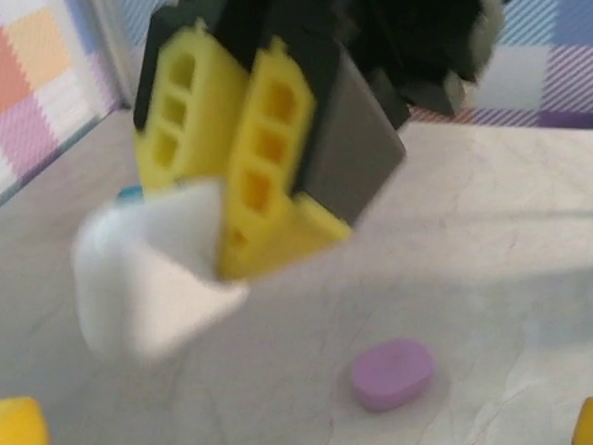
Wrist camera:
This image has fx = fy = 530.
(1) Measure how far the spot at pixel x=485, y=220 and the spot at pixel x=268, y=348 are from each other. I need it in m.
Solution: 0.251 meters
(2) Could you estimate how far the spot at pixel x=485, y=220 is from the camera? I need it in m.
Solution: 0.514 meters
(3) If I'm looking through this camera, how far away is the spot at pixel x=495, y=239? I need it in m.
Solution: 0.491 meters
